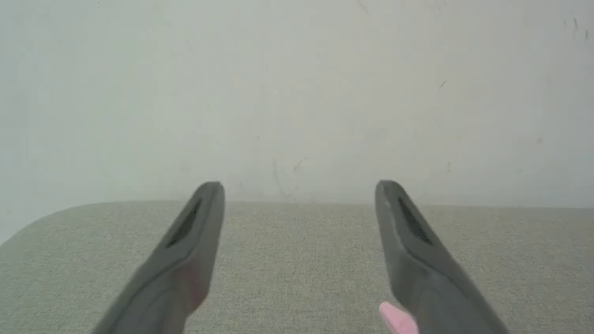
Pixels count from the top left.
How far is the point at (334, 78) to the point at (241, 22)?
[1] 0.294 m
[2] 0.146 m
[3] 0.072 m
2
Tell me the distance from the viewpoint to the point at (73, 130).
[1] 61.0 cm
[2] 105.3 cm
1
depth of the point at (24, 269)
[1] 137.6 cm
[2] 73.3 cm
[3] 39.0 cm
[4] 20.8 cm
3
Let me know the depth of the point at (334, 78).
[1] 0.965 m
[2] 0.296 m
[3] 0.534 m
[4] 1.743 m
3
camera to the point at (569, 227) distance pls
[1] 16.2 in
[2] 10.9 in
1
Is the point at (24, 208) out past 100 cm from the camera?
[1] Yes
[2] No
2
